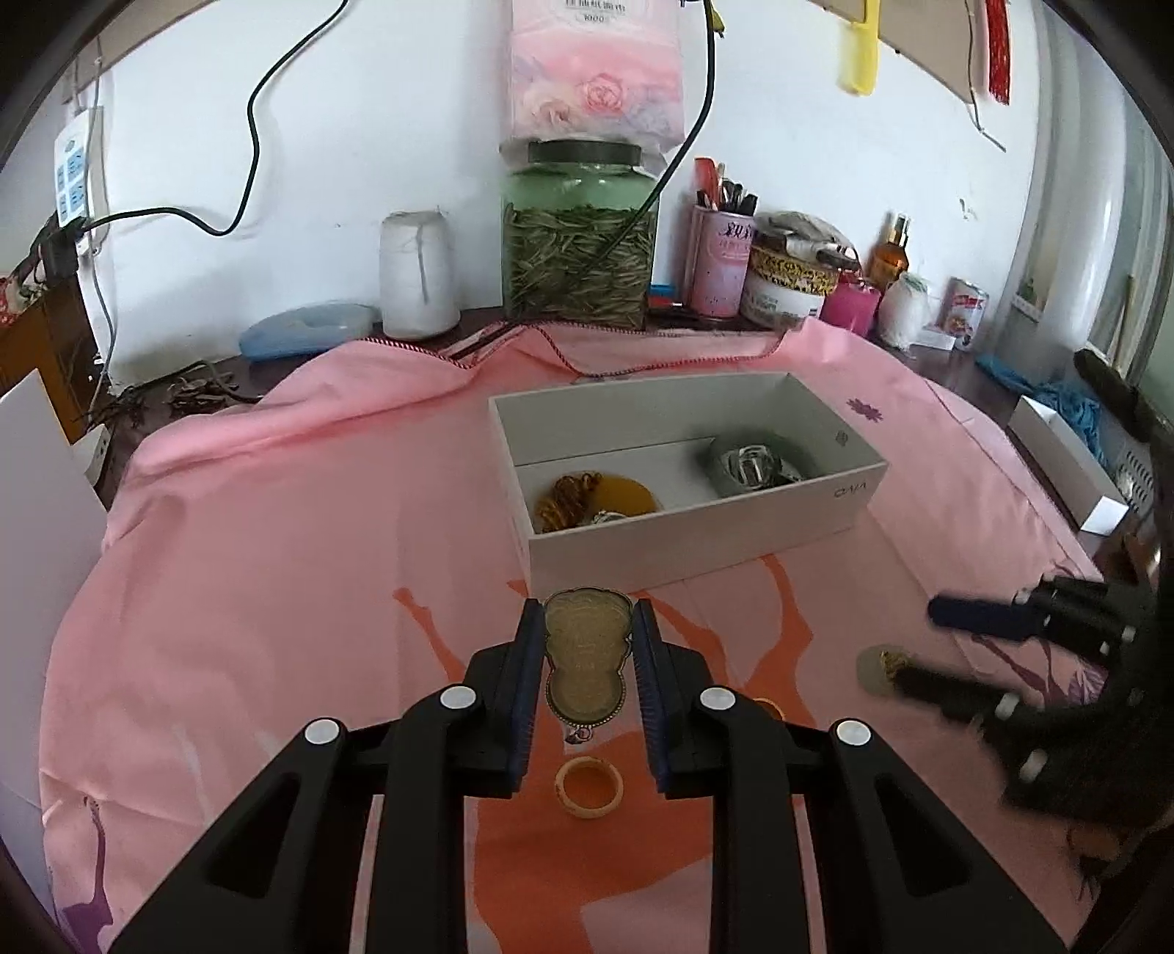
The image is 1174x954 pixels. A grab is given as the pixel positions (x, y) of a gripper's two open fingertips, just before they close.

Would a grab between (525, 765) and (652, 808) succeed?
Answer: Yes

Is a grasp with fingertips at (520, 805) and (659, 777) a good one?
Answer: Yes

